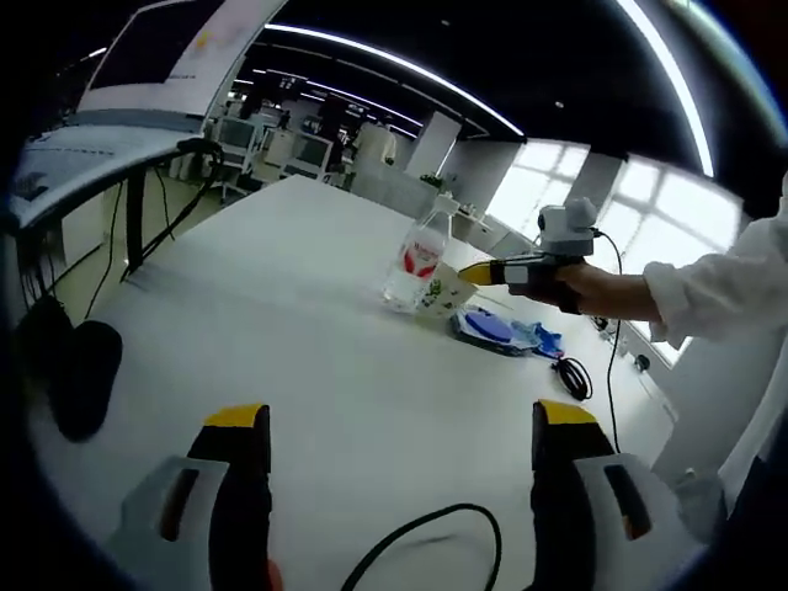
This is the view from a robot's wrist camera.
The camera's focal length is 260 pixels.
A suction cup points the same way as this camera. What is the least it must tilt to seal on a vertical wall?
26 degrees

